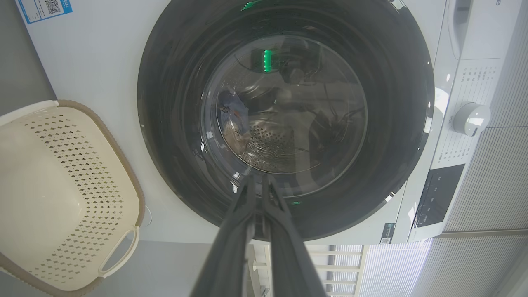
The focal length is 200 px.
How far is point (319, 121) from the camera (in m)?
0.360
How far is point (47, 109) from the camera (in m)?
0.275
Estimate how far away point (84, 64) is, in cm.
34.2
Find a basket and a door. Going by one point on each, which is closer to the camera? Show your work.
Basket: pixel (62, 190), depth ≈ 39.4 cm
Door: pixel (396, 83), depth ≈ 28.2 cm
Depths: 28.2 < 39.4
Answer: door
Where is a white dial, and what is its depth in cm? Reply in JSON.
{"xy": [470, 119], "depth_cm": 30.6}
